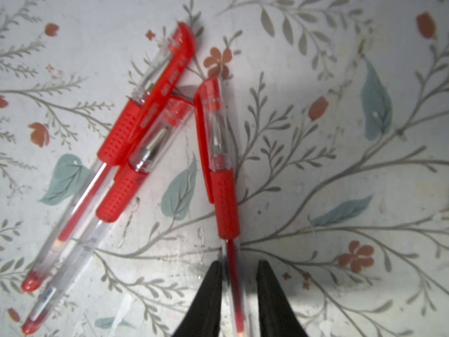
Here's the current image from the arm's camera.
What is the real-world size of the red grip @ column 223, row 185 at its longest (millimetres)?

30 mm.

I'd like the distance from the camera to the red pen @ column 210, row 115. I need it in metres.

0.081 m.

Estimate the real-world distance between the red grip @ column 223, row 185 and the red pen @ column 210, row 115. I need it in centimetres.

2.9 cm.

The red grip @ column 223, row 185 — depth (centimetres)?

8.3 cm.

